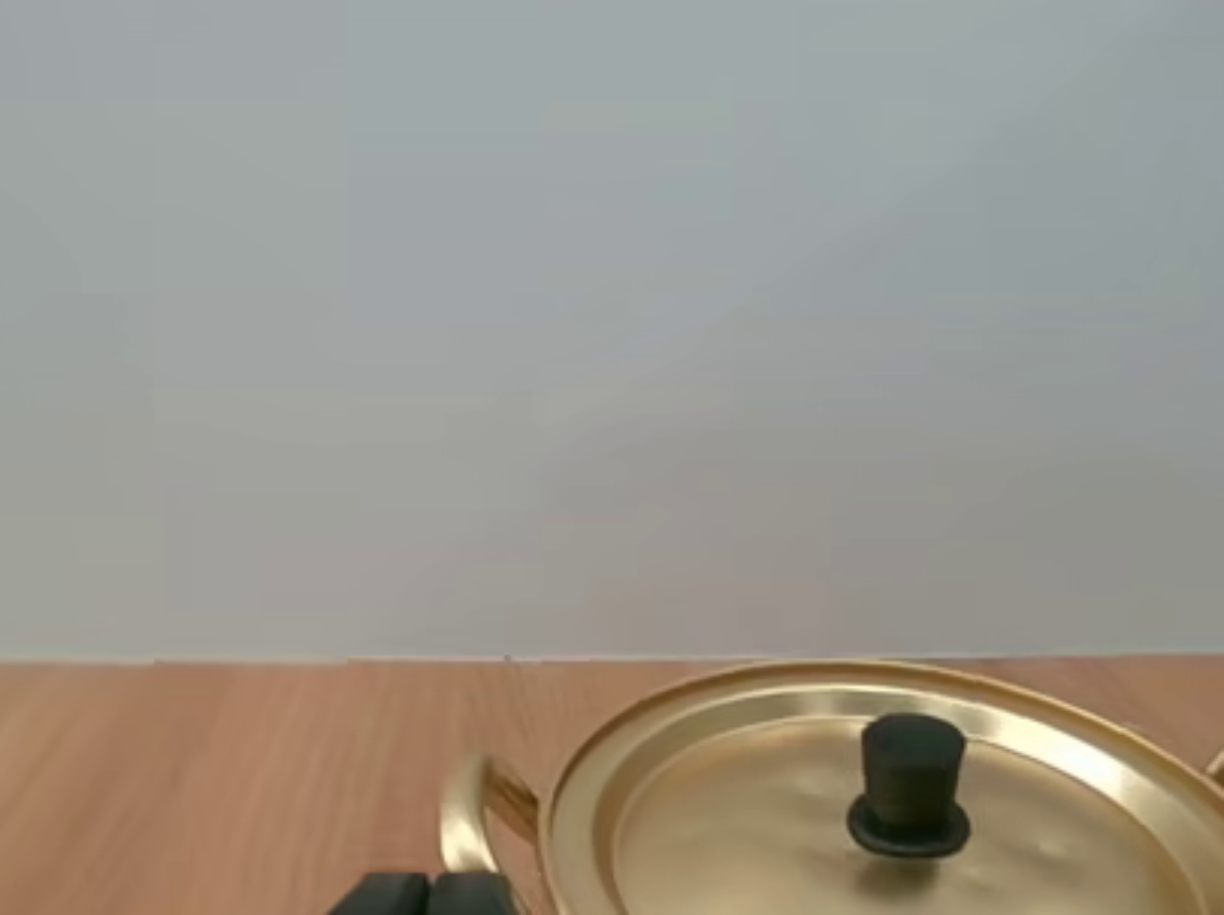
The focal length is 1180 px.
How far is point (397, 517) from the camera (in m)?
0.488
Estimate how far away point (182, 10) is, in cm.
40.3
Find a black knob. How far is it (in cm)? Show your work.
Pixel: (908, 813)
Endpoints: (909, 714), (909, 856)
Size in pixels = 856 - 714 = 142 px
Physical size ≈ 3.2 cm
Depth = focal length * physical size / size in pixels = 1180 * 3.2 / 142 = 26.6 cm
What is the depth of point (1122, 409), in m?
0.467
